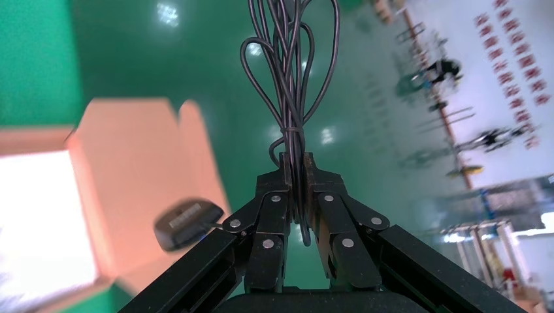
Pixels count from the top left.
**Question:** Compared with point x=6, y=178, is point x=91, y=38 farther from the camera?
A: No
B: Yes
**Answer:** B

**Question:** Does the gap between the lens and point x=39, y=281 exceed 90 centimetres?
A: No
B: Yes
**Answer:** A

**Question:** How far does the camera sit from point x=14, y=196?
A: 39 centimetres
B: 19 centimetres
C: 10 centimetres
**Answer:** A

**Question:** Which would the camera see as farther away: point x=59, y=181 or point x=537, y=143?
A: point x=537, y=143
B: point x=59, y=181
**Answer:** A

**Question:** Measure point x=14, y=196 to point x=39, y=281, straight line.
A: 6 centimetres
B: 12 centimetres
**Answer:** B

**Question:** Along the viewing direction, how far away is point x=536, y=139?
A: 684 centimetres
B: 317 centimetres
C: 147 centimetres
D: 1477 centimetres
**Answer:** B

